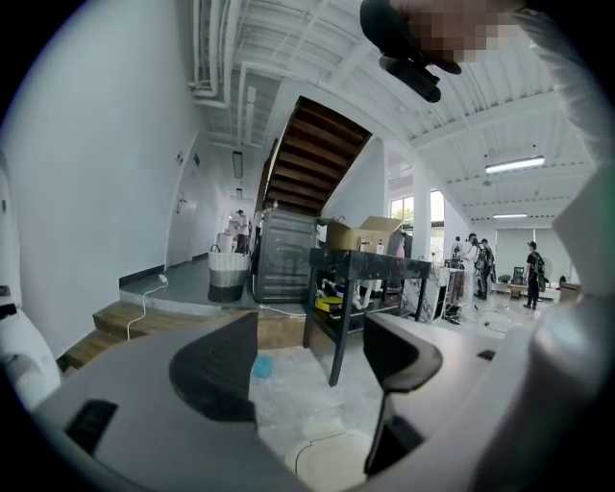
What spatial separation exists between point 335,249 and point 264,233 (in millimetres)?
643

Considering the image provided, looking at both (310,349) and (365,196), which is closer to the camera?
(310,349)

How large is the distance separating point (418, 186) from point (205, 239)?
4.522 meters

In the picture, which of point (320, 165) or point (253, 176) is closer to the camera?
point (320, 165)

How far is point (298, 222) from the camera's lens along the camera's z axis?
1296 millimetres

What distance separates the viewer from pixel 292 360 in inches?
34.81

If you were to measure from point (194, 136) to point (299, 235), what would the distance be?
85.62 inches

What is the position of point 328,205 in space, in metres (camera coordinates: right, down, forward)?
(0.405, -0.865, 3.022)

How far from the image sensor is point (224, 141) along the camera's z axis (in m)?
2.091

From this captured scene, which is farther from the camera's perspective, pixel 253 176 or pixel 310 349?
pixel 253 176

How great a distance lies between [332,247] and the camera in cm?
156.0

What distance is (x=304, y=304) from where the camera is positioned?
1303 millimetres

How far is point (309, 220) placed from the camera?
134.1 centimetres

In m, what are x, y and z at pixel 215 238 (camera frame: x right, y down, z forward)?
(-2.921, -0.212, 4.090)

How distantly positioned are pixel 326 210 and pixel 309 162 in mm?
1106

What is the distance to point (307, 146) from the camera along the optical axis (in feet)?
6.414

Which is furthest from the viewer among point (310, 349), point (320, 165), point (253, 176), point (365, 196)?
point (253, 176)

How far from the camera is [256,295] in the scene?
116.3 cm

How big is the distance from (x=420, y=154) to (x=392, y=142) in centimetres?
66.4

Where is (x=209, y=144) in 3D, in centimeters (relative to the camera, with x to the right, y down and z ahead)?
(-185.1, -187.1, 204.9)

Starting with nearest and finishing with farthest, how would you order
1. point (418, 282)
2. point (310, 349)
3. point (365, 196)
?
1. point (310, 349)
2. point (418, 282)
3. point (365, 196)

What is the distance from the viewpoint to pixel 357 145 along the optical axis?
2043 mm

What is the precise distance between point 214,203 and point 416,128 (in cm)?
455.9
